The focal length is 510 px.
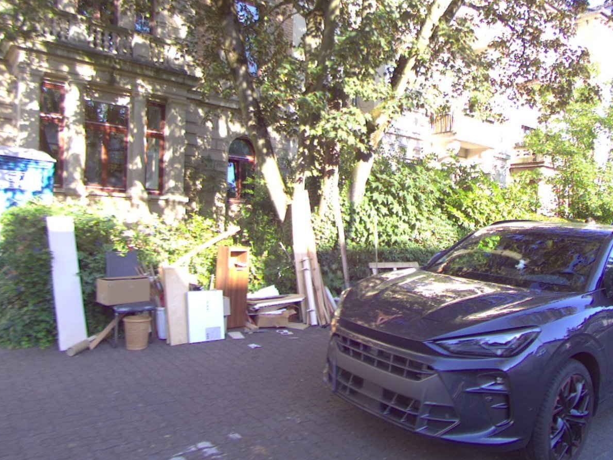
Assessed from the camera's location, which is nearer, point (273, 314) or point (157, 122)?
point (273, 314)

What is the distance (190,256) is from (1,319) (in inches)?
88.3

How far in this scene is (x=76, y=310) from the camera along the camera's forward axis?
5738 millimetres

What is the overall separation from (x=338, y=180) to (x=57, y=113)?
740 centimetres

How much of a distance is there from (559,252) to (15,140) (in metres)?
11.1

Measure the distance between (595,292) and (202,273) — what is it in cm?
526

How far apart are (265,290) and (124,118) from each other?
7.23 metres

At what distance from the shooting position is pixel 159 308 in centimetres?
606

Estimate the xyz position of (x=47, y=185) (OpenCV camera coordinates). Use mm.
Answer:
(-4731, -777, 9621)

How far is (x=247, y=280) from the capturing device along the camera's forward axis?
308 inches

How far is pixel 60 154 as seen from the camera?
38.9ft

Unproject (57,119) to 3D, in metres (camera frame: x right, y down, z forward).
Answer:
(-5.56, -2.38, 11.80)

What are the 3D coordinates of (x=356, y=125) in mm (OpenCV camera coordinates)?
(645, -1293, 6567)

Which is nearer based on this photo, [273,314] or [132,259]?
[132,259]

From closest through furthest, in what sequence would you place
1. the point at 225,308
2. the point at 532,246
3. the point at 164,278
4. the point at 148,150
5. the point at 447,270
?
the point at 447,270 → the point at 532,246 → the point at 164,278 → the point at 225,308 → the point at 148,150

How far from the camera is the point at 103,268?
6079 millimetres

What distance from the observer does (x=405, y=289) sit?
3.66 m

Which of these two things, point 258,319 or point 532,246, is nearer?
point 532,246

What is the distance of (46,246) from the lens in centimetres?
601

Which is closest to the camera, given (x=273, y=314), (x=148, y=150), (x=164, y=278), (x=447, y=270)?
(x=447, y=270)

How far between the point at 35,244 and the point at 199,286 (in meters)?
1.83

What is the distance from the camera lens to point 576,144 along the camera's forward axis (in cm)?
2031

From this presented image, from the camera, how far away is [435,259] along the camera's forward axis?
471 centimetres
